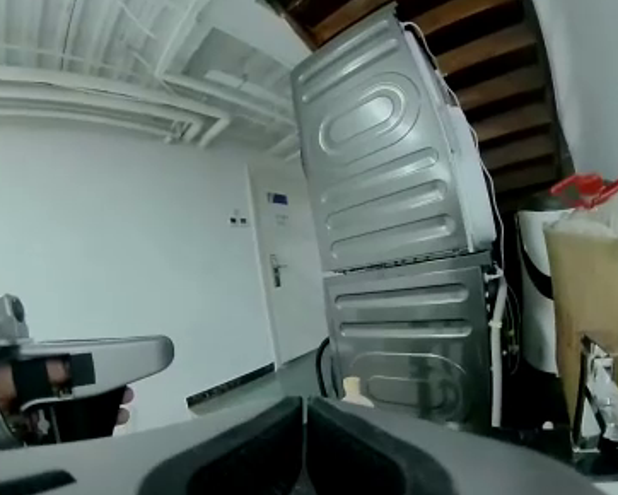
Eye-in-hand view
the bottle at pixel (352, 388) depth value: 0.43 m
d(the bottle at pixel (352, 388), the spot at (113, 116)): 2.39 m
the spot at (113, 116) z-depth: 1.64 m
